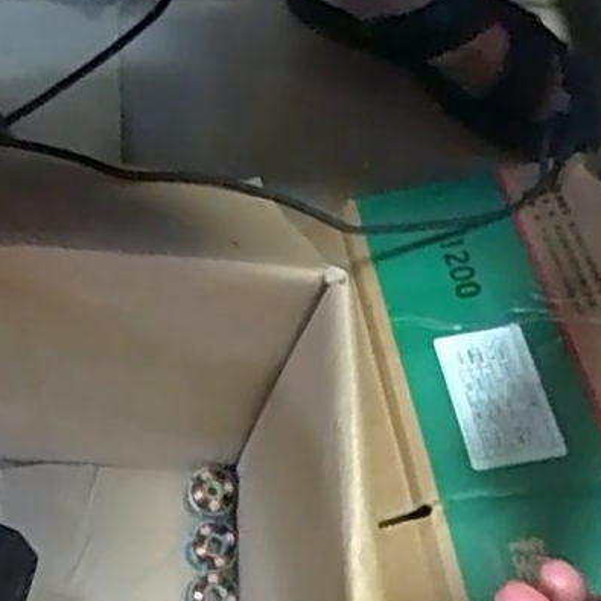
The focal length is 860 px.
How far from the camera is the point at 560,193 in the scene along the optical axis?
57.6cm

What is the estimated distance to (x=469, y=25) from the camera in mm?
706

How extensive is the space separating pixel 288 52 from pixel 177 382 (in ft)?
1.117

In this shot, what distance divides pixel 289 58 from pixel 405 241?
24.3cm

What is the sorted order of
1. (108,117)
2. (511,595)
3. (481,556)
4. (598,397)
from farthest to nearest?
(108,117) > (598,397) > (481,556) > (511,595)

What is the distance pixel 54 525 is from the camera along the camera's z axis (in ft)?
1.711

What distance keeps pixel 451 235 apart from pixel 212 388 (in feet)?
0.598

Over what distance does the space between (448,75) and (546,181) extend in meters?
0.166

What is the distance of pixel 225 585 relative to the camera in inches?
20.23

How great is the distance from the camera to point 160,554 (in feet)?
1.733

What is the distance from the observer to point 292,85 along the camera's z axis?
0.721 metres

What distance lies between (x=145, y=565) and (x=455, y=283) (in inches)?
10.18

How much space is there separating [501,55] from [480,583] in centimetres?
41.8

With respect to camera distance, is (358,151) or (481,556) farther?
(358,151)

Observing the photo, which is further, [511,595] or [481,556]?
[481,556]

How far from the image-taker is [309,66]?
726 mm

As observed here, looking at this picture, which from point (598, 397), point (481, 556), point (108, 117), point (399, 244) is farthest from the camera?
point (108, 117)

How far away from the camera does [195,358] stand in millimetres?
526

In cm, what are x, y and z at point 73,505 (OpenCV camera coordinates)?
(-14.3, 13.0, 52.9)

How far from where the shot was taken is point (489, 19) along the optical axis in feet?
2.303

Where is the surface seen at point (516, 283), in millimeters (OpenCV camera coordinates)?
(129, -11, 545)

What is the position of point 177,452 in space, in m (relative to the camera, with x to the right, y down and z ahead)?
(-0.076, 0.093, 0.521)

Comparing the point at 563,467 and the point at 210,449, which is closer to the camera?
the point at 563,467
